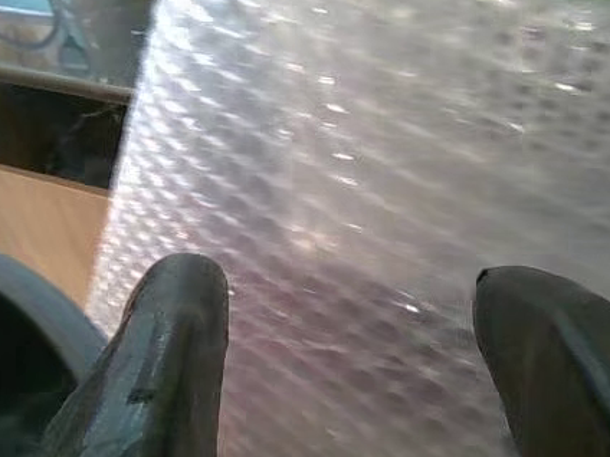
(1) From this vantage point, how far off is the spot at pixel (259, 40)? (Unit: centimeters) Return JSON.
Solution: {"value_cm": 13.1}
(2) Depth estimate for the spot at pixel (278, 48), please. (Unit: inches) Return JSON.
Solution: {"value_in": 5.0}
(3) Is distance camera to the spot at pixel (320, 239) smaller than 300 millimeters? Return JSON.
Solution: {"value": true}
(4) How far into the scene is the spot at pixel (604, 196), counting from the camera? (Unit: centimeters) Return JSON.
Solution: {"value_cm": 10.5}
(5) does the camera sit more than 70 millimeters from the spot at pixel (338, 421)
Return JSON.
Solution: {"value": true}
